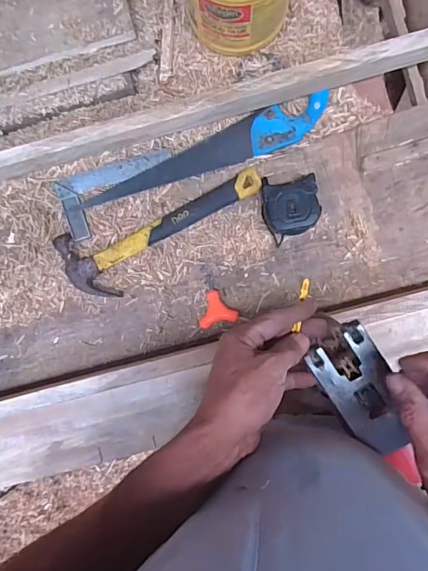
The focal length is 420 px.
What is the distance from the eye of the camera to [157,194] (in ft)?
2.214

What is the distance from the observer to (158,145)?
68.4 cm

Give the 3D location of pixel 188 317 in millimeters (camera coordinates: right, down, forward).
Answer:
(-40, 51, 667)

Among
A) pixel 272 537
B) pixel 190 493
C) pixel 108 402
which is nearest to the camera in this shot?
pixel 272 537

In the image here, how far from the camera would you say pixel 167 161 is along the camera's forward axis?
0.677m

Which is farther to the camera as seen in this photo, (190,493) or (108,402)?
(108,402)

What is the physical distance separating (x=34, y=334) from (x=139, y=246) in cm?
22.2

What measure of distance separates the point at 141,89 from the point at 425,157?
461 millimetres

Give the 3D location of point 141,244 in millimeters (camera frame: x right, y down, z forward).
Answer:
(-111, -63, 650)

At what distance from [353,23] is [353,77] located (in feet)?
1.470

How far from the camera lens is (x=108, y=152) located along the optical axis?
67.5cm

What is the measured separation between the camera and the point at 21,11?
66.3 centimetres

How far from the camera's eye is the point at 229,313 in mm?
649

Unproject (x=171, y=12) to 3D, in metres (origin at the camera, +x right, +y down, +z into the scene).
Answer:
(-0.068, -0.433, 0.669)

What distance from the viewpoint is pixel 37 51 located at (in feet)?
2.185

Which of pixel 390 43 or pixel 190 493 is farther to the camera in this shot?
pixel 390 43

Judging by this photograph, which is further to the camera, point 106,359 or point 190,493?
point 106,359

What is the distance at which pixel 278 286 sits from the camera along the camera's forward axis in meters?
0.662

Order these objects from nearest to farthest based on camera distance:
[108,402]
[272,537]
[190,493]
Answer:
1. [272,537]
2. [190,493]
3. [108,402]

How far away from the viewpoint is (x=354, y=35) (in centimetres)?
96.4

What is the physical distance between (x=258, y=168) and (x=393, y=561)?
54.6 cm

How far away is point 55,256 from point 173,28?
0.408 m

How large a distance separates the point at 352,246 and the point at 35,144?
1.664 feet
